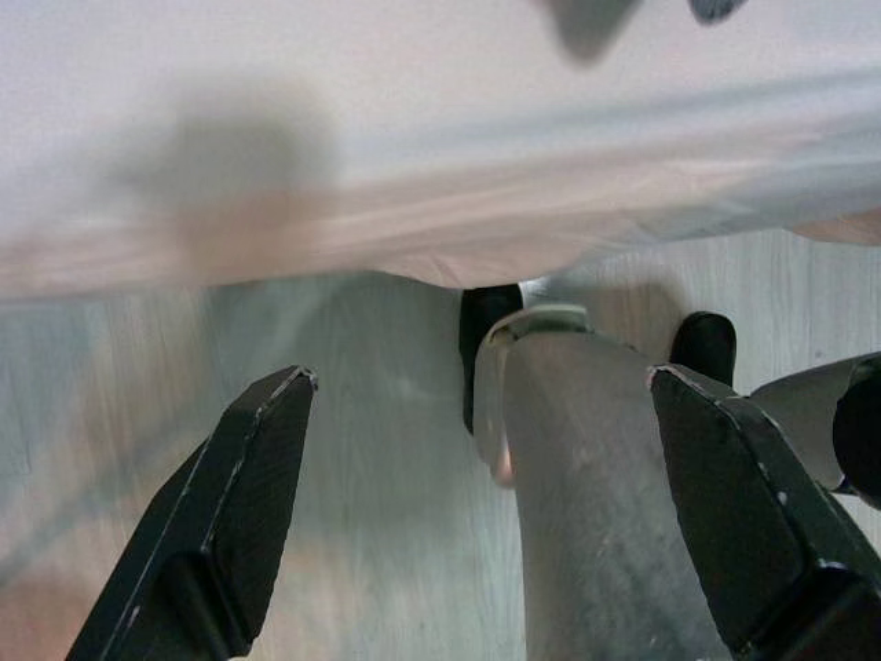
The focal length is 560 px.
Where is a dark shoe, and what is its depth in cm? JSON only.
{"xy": [705, 344], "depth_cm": 59.9}
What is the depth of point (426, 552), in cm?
64.1
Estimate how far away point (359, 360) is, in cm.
60.2
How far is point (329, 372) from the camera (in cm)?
60.2
